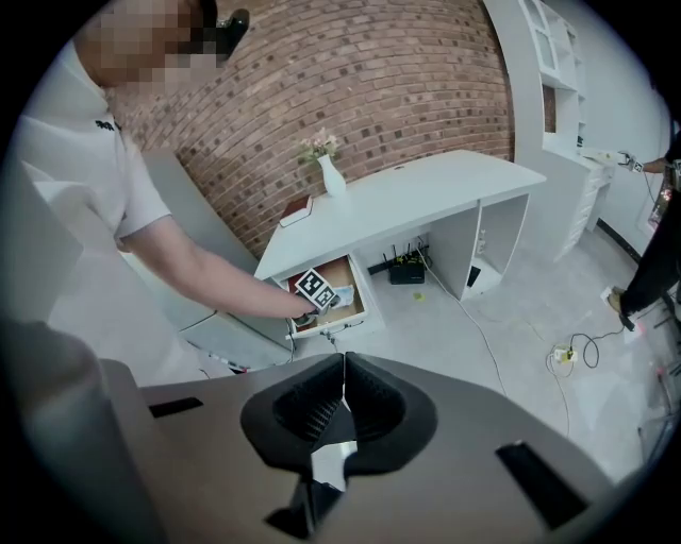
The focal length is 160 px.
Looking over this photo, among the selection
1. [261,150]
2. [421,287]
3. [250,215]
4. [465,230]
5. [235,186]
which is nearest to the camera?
[465,230]

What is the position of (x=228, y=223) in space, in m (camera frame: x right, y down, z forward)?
(-0.824, -0.370, 1.037)

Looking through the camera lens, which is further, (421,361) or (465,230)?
(421,361)

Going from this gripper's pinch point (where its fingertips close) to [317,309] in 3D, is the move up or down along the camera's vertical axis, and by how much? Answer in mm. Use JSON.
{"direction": "down", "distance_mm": 53}

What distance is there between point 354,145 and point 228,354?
1689 mm

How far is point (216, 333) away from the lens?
31.44 inches

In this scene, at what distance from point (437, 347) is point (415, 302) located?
367mm

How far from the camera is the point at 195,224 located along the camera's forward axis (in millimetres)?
714

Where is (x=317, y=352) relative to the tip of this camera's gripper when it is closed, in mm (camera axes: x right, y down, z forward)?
(-163, 559, 1074)

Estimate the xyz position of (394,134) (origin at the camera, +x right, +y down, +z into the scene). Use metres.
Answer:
(0.333, -0.852, 0.784)

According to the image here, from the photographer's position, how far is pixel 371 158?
87.7cm

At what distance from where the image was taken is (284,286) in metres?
0.687

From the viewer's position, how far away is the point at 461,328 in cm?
85.7

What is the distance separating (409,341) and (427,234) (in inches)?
31.54

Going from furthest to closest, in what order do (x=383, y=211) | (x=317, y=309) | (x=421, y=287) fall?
(x=421, y=287)
(x=383, y=211)
(x=317, y=309)

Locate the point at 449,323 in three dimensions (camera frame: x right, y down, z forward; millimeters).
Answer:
(716, 327, 916)

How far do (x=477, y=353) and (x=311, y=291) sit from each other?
1017 millimetres

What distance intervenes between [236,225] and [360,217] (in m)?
0.974

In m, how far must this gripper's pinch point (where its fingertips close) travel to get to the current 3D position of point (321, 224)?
0.617

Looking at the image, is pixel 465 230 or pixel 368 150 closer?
pixel 465 230

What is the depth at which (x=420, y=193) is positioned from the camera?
0.547 m

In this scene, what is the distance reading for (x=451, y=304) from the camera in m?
0.988

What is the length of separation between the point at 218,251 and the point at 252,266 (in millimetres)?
308

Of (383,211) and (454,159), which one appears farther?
(454,159)

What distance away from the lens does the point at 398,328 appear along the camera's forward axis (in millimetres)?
1049

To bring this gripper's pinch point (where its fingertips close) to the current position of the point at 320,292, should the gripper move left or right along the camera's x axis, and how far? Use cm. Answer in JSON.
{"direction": "left", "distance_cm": 4.2}

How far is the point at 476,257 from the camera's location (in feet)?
3.388
